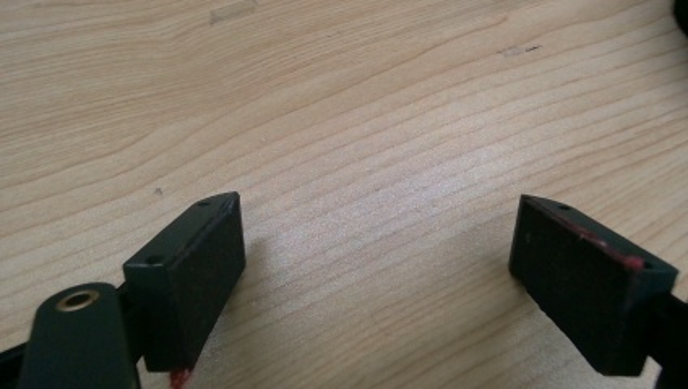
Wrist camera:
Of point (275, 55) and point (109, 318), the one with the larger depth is point (275, 55).
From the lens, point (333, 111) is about 0.130m away.
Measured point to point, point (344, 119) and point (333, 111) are 0.006m apart.
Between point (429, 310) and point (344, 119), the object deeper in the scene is point (344, 119).
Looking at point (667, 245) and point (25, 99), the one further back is point (25, 99).
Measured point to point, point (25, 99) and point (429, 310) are 0.163m apart.
